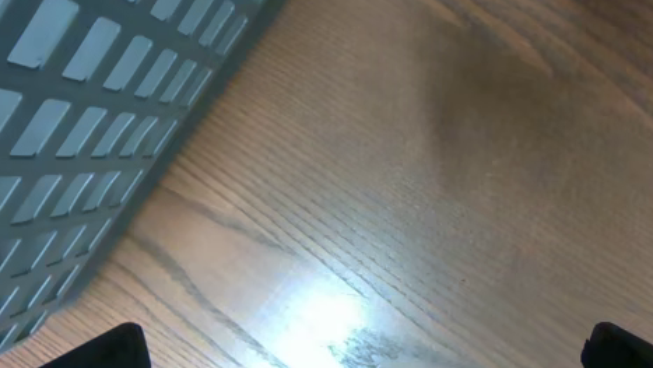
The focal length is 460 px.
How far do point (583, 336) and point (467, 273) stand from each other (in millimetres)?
79

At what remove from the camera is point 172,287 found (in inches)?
12.82

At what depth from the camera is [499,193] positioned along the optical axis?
0.908 ft

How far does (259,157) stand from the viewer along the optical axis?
0.313 meters

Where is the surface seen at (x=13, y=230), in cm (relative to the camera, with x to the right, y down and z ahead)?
(-13.5, 2.0, 20.5)

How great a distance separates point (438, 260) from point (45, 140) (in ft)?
0.711

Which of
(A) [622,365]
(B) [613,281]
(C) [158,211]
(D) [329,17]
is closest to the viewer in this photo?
(A) [622,365]

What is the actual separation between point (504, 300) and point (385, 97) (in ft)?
0.490

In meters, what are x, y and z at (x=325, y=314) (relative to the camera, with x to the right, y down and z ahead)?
(0.000, 0.086, 0.301)

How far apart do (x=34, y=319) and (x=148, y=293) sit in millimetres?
68

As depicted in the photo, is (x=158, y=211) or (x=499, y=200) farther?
(x=158, y=211)

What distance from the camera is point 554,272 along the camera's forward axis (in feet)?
0.881

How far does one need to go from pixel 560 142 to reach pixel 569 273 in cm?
8.1

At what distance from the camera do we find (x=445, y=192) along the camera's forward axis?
0.933 ft

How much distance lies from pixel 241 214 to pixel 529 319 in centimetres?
19.9

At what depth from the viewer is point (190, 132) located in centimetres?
32.1

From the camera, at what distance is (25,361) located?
1.154ft

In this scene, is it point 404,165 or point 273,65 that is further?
point 273,65

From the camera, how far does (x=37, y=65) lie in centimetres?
16.0

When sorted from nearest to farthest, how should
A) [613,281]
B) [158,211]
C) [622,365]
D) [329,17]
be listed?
[622,365], [613,281], [329,17], [158,211]

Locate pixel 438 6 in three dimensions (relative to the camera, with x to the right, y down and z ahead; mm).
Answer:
(72, -114, 288)

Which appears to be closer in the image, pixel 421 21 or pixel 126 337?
pixel 126 337

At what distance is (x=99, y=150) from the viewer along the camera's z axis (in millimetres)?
224
